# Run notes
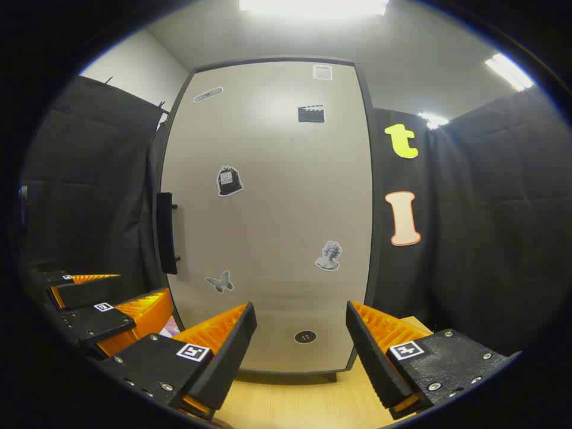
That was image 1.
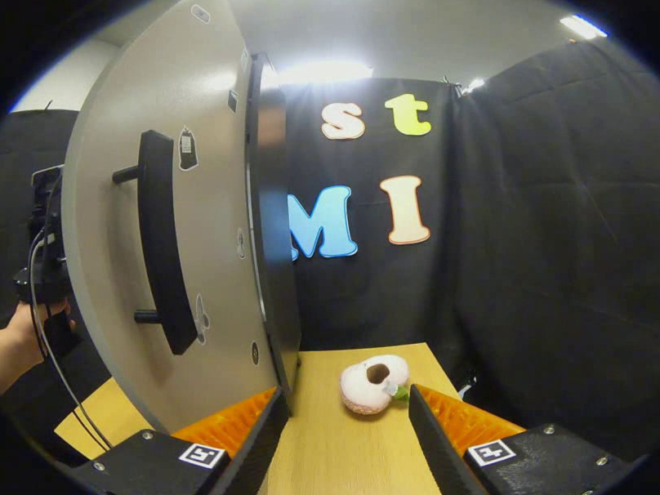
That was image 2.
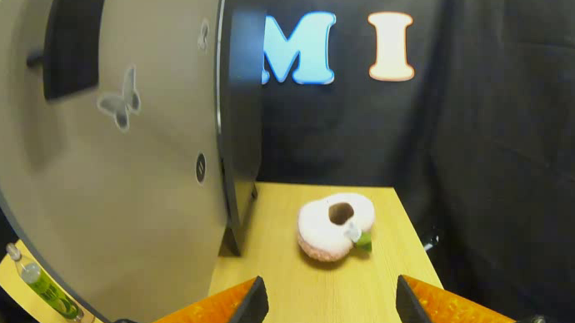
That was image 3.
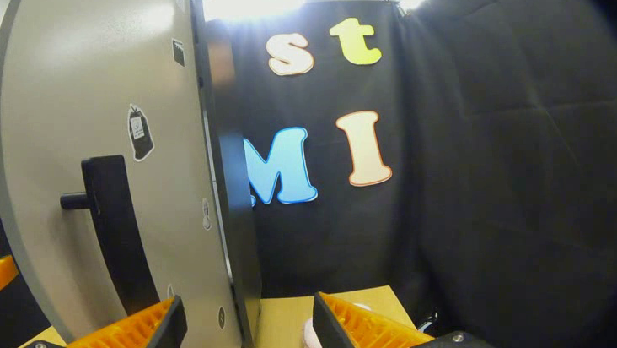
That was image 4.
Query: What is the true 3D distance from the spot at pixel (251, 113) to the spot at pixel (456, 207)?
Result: I'd say 84.1 centimeters.
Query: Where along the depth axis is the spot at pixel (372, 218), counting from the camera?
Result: Its depth is about 93.8 centimeters.
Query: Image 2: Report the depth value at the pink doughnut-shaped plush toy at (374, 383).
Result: It's about 47.1 centimeters away.
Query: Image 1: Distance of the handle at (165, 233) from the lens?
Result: Close to 25.9 centimeters.
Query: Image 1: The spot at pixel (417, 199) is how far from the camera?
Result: That's 83.5 centimeters.
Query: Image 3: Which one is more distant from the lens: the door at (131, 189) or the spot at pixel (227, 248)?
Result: The spot at pixel (227, 248).
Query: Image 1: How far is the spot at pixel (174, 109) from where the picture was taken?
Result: 27.8 centimeters from the camera.
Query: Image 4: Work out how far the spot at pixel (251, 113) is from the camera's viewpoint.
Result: Estimated at 100.5 centimeters.
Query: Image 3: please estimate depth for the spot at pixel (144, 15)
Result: Approximately 15.0 centimeters.
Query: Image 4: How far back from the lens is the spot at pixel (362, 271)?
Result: 91.7 centimeters or so.
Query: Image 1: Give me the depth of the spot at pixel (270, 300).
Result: 28.4 centimeters or so.
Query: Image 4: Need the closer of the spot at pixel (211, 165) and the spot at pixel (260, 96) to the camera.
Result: The spot at pixel (211, 165) sits closer.
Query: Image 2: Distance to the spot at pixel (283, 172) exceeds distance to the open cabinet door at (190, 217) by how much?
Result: The spot at pixel (283, 172) is 46.6 centimeters farther back.
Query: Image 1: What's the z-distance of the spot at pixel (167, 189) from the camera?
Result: Estimated at 28.3 centimeters.
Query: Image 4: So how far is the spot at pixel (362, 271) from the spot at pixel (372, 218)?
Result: Just about 22.3 centimeters.
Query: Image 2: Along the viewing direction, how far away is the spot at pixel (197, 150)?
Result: The spot at pixel (197, 150) sits about 21.8 centimeters away.
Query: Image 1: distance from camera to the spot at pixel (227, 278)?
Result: Looks like 28.6 centimeters.
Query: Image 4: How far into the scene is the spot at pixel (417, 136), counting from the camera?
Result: Somewhere near 95.5 centimeters.
